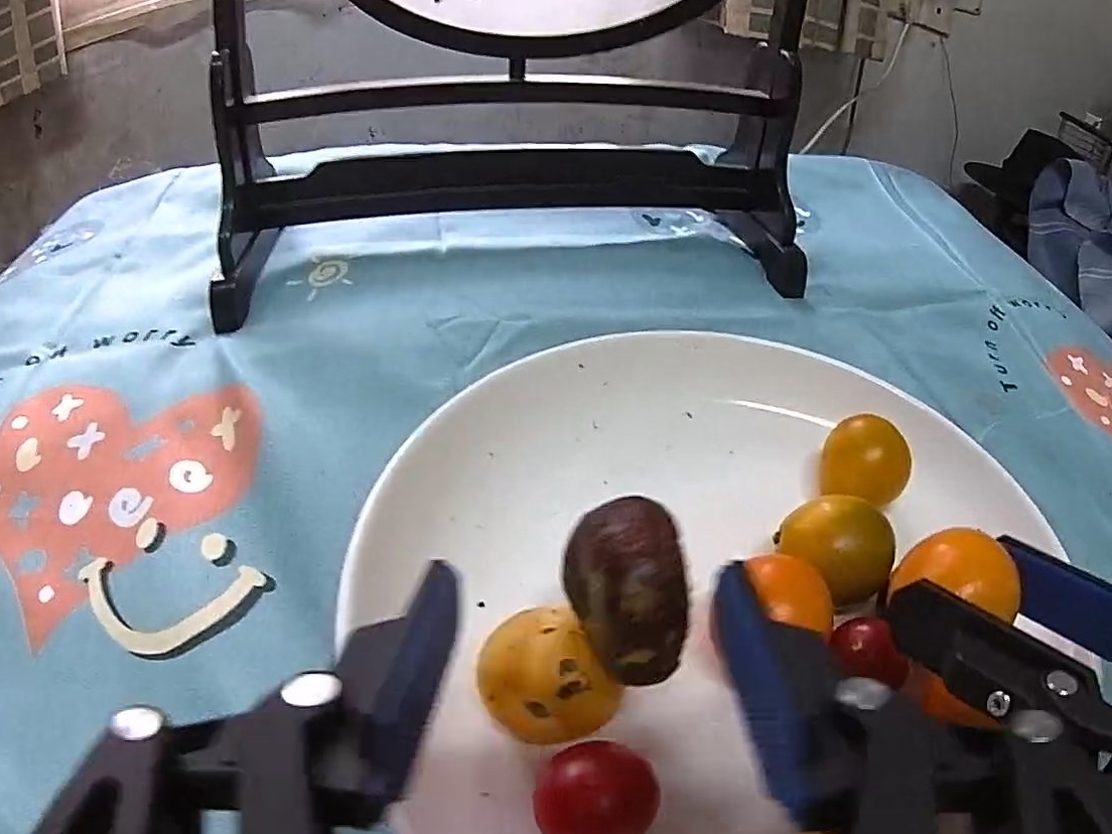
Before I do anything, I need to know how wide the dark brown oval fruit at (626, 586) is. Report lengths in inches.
1.0in
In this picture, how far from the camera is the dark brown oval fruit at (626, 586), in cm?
11.4cm
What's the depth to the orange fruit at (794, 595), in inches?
6.4in
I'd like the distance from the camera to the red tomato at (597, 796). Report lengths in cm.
12.2cm
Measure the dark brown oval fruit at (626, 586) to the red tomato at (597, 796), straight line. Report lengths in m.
0.055m
